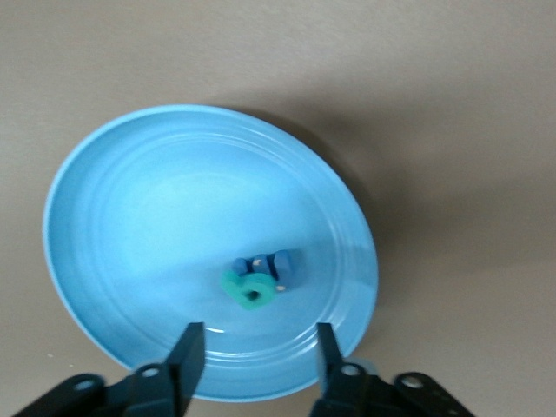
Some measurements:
How far off is the blue plate seen at <130, 217> from the fingertips in each gripper direction (millimeters)?
81 mm to the left, 55 mm up, 44 mm forward
